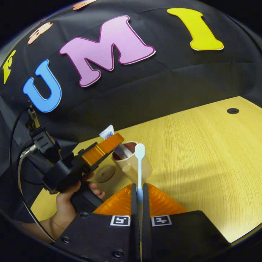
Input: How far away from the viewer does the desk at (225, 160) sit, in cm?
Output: 19.4 centimetres
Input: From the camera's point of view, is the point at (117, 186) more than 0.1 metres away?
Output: yes
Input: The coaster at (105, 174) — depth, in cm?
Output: 37.5 centimetres
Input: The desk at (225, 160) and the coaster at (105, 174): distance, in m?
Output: 0.364 metres
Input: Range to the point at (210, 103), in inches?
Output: 17.0 inches
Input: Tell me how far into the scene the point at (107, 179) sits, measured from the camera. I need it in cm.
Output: 34.5 centimetres
